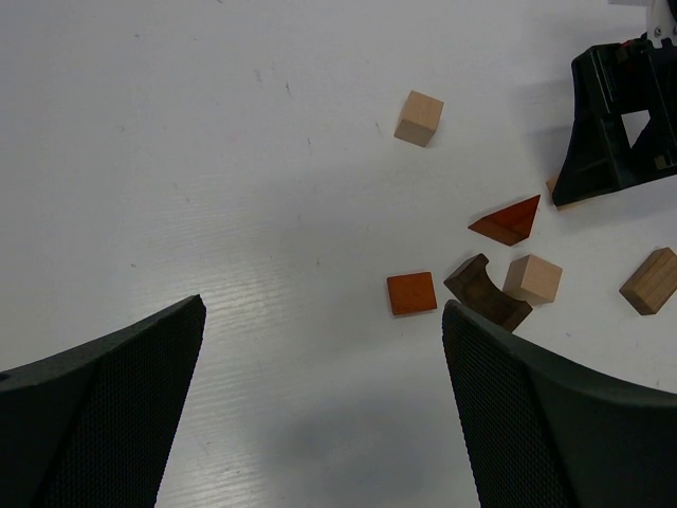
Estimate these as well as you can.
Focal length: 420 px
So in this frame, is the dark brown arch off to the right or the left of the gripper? right
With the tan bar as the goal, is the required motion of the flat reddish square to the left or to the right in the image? right
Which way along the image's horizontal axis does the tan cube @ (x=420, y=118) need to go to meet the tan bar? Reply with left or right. right
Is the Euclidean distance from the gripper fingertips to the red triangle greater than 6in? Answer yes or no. yes
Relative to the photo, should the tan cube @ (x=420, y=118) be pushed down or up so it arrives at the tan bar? down
